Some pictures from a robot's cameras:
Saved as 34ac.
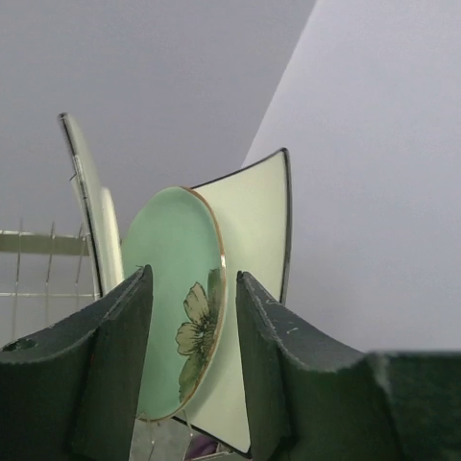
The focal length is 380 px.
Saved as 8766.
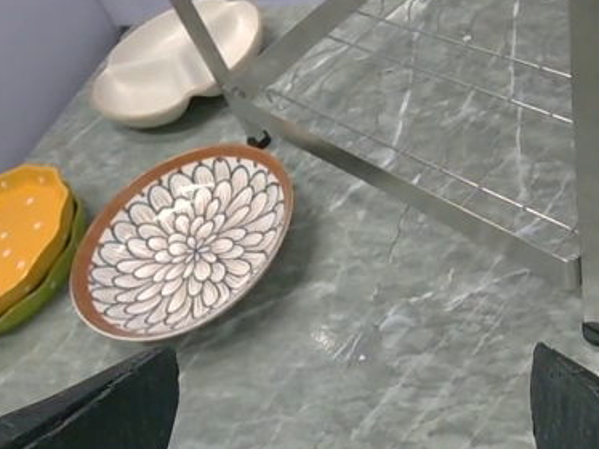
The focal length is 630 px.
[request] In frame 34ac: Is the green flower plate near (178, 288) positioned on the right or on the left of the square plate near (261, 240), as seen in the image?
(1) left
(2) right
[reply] 1
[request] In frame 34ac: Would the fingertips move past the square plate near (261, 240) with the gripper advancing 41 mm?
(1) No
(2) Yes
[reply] 1
